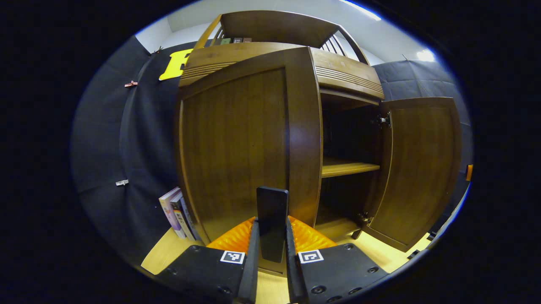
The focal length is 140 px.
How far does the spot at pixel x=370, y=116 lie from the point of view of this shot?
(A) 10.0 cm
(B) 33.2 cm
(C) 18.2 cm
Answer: (B)
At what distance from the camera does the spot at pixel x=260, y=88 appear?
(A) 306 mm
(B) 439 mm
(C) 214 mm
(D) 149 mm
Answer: (D)
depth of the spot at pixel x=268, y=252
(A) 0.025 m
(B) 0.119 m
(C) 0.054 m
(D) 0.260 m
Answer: (B)
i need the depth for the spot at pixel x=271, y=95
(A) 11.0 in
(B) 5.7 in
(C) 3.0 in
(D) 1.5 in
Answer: (B)
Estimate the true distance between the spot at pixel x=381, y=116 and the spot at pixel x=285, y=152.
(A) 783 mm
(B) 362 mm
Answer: (B)
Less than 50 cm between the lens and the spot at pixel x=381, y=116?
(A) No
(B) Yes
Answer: (B)
